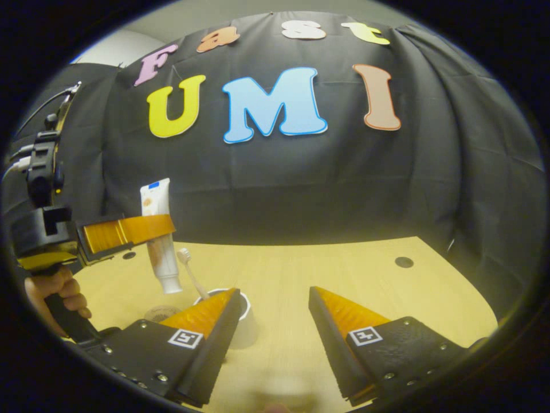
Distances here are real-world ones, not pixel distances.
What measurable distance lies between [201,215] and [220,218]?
8.4 centimetres

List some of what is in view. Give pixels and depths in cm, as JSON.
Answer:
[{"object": "bench", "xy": [309, 275], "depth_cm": 35.9}]

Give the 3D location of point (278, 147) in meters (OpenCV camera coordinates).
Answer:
(0.010, -0.217, 0.564)

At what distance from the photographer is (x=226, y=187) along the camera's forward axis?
0.627 metres

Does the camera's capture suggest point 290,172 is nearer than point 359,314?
No

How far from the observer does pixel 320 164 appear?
1.816 ft

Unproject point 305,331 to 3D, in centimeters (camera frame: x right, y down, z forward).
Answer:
(4.6, 21.4, 21.3)

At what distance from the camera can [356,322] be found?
78mm

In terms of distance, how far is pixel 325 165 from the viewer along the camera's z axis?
0.553 meters

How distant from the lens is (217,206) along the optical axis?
0.650m

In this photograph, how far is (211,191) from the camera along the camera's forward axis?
642 millimetres

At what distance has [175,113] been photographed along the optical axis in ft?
1.945

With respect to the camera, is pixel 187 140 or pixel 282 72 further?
pixel 187 140

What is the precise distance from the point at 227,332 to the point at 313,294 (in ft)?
0.248

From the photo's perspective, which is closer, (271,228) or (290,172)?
(290,172)

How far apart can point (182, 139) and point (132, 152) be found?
0.331 m

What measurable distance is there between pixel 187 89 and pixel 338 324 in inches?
35.28

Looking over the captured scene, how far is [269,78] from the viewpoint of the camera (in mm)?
502
